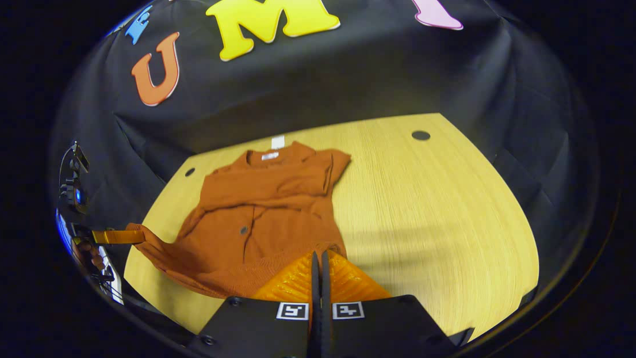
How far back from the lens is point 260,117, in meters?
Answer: approx. 0.579 meters
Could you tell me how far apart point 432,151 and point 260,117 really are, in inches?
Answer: approx. 21.5 inches
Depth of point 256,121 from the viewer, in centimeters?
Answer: approx. 59.4 centimeters
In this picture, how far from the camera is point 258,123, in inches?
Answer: approx. 23.7 inches
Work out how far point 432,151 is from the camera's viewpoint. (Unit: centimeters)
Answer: approx. 40.1 centimeters
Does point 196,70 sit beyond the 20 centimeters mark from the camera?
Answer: yes
